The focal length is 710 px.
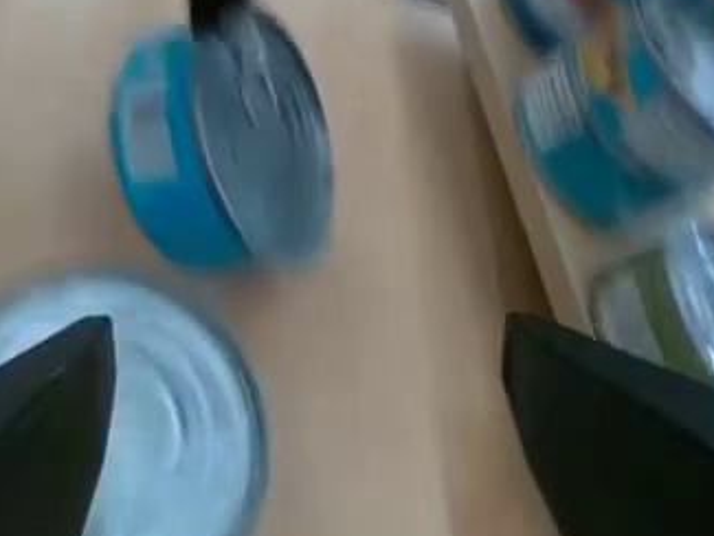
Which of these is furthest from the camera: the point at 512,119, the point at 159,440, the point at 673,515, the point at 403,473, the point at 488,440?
the point at 512,119

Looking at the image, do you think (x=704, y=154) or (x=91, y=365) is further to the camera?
(x=704, y=154)

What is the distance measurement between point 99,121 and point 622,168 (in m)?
0.20

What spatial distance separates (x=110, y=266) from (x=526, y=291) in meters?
0.20

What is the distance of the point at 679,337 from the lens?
26.0 cm

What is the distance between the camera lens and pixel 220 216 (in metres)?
0.20

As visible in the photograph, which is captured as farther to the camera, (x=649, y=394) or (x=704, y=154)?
(x=704, y=154)

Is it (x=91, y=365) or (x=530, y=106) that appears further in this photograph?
(x=530, y=106)

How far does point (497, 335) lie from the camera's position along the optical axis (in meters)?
0.32

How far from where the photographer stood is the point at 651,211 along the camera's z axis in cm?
31.5

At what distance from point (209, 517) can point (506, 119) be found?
0.709 feet

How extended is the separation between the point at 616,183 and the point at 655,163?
0.056 ft

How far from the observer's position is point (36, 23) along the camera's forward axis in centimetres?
23.9

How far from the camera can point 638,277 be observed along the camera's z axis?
0.28m

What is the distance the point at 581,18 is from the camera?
1.102 feet

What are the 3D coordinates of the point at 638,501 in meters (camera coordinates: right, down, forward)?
(0.030, 0.025, 0.084)

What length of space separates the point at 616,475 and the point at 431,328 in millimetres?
209

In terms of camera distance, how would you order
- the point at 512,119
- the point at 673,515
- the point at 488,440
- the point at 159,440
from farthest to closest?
the point at 512,119, the point at 488,440, the point at 159,440, the point at 673,515

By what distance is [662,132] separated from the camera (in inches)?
10.98

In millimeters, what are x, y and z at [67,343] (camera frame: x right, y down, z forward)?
(-37, 10, 87)

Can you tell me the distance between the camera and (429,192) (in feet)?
1.10

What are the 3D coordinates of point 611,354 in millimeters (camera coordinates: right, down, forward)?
(30, 10, 93)

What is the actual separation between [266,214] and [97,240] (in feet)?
0.19
